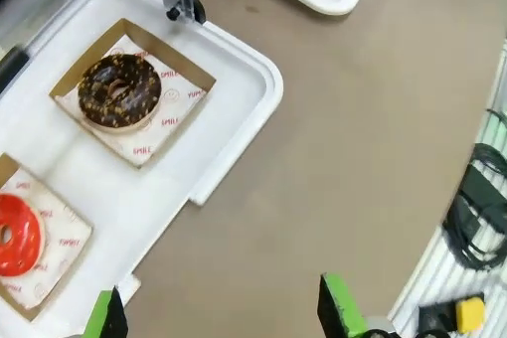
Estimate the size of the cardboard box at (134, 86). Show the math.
True size ≈ 13.2 cm
Edges: (94, 137), (169, 45)
Apparent size = √((169 − 94)² + (137 − 45)²) = 119 px
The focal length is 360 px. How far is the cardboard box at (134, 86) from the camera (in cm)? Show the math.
Depth = focal length × true size / apparent size = 360 × 13.2 / 119 = 39.9 cm
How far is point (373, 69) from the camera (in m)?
0.42
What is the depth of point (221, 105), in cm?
39.3
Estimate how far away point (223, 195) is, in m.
0.39
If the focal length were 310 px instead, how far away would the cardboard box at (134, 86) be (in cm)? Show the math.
Depth = focal length × true size / apparent size = 310 × 13.2 / 119 = 34.4 cm
